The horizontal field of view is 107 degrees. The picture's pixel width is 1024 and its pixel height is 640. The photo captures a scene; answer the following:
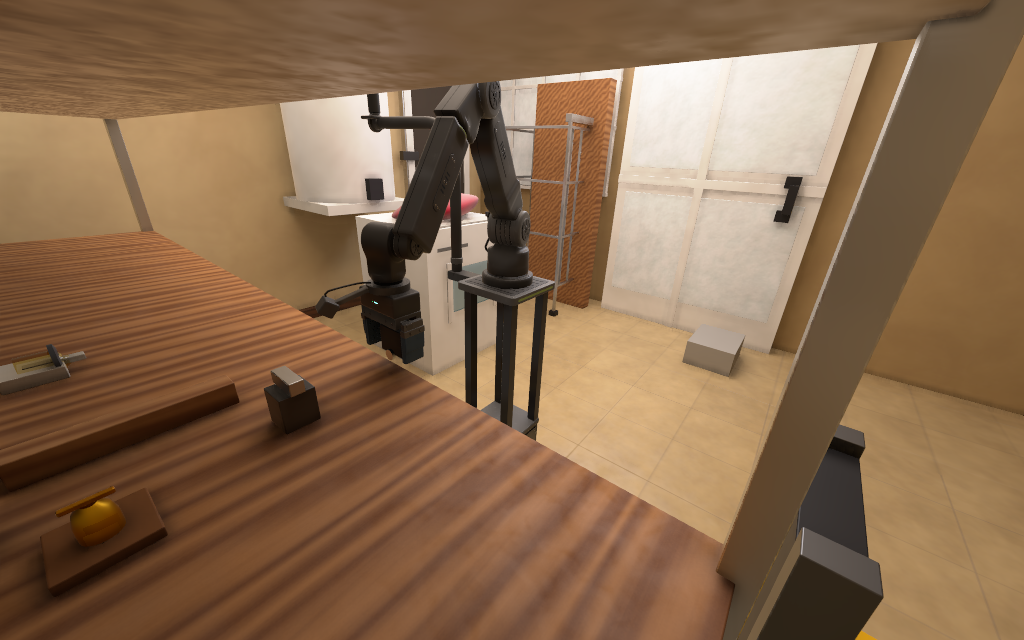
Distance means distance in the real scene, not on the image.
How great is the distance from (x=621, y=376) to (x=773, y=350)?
129.6cm

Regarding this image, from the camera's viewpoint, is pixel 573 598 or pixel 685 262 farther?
pixel 685 262

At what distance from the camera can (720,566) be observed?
0.358 meters

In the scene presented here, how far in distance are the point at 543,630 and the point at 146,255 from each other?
167.2cm

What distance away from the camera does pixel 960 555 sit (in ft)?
4.325

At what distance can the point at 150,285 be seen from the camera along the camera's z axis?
3.354 ft

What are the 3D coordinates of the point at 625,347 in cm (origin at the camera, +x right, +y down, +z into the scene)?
(80.7, 19.6, 269.0)

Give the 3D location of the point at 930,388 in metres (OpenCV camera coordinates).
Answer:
(2.561, 0.419, 2.315)

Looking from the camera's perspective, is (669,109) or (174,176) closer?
(174,176)

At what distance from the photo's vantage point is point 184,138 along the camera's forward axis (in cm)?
211.8

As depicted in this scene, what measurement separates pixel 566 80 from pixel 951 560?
11.411ft

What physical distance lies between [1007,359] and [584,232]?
2555 millimetres

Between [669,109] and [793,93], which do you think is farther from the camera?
[669,109]

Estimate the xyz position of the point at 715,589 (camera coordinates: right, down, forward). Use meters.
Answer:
(0.187, 0.248, 0.348)

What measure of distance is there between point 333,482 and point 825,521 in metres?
0.554

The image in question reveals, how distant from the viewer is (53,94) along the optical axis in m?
0.700

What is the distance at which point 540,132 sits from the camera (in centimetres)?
311.1

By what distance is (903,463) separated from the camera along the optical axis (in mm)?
1725

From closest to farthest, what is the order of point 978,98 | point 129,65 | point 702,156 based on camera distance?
1. point 978,98
2. point 129,65
3. point 702,156

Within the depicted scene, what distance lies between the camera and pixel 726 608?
0.334 m

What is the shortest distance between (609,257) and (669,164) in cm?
82.5

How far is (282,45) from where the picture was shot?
0.293 metres

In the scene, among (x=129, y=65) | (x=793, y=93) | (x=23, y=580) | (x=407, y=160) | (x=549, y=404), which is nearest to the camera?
(x=23, y=580)
